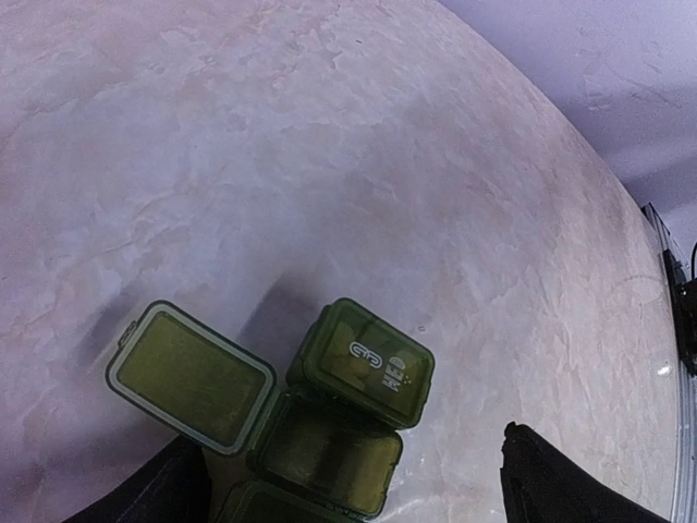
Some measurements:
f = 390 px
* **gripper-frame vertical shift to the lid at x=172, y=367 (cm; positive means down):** -2.4
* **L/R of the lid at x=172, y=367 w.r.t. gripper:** left
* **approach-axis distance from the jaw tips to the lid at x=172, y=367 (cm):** 0.6
